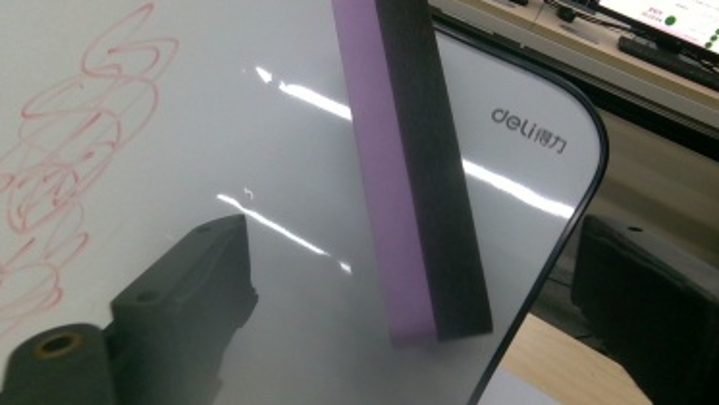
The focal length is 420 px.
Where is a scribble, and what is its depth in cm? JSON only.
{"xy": [51, 153], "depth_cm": 19.4}
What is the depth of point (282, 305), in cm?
16.8
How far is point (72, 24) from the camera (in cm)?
19.9
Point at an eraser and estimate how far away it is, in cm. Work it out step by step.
Pixel: (409, 162)
Edge pixels: (362, 168), (457, 151)
Size in pixels = sqrt((457 - 362)^2 + (168 - 151)^2) = 97 px
Actual size ≈ 2.7 cm
Depth = focal length * actual size / size in pixels = 420 * 2.7 / 97 = 11.7 cm
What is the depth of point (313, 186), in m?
0.171
